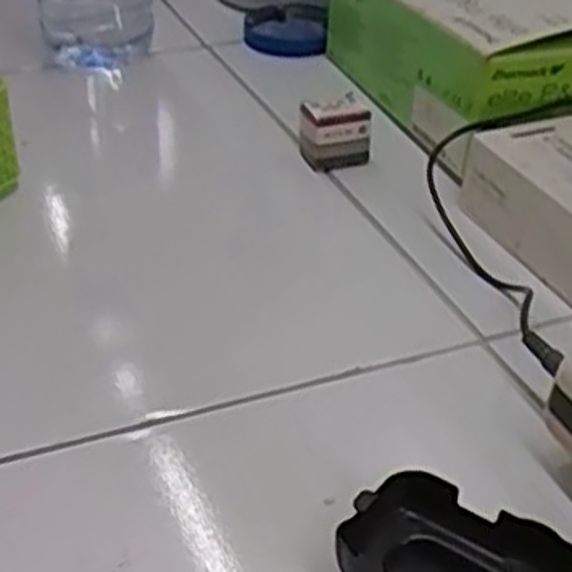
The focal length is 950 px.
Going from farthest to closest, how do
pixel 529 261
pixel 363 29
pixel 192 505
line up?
pixel 363 29 > pixel 529 261 > pixel 192 505

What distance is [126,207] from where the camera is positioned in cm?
79.9

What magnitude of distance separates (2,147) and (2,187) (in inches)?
0.90

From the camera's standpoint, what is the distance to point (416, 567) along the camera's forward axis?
34.1cm

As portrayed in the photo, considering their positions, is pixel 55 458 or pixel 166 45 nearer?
pixel 55 458

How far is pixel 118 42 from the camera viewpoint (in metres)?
0.741

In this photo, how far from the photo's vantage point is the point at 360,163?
1.983 ft

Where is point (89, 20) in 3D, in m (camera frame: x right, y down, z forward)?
(-0.147, -0.198, 0.717)

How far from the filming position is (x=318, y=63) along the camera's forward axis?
2.455 feet

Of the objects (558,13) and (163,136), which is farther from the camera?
(163,136)

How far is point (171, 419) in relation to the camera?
0.403 metres

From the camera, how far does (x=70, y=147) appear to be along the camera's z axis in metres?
0.723

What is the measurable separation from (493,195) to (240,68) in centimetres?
32.6

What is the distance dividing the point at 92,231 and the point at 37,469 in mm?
441

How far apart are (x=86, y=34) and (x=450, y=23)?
287 millimetres

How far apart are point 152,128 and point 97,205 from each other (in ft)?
0.262

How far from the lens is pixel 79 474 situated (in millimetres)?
374

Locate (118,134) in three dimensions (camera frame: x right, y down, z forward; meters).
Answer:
(-0.128, -0.115, 0.728)

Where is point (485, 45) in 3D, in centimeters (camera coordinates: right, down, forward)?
(11.0, -13.2, 54.2)

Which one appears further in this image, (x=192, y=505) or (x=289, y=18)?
(x=289, y=18)

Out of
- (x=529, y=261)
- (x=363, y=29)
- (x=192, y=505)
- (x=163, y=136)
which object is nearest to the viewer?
(x=192, y=505)

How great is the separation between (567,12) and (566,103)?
0.169ft

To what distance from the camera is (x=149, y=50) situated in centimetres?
75.9
